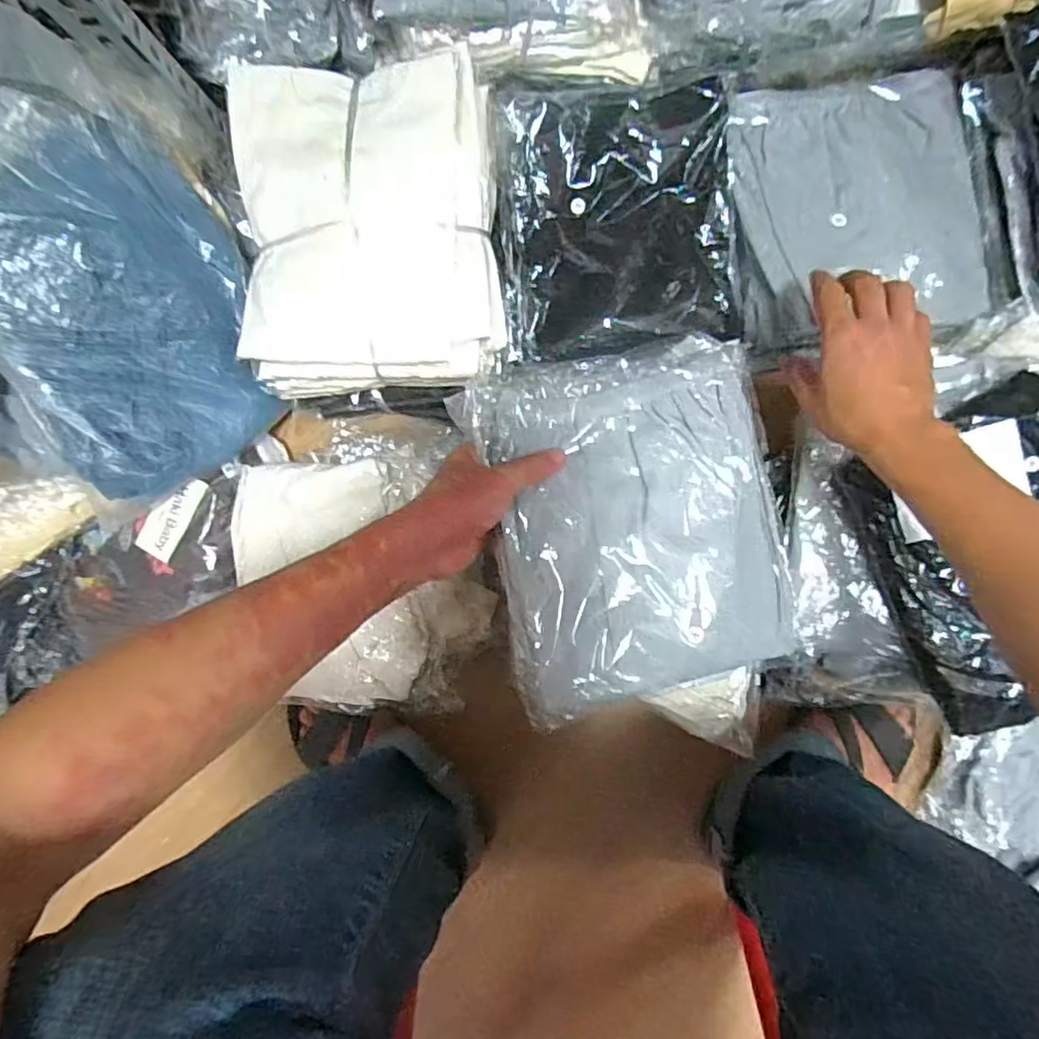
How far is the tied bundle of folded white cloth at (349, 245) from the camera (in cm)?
52.8
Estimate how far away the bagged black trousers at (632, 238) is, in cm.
54.8
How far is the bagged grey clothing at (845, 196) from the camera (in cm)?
56.5
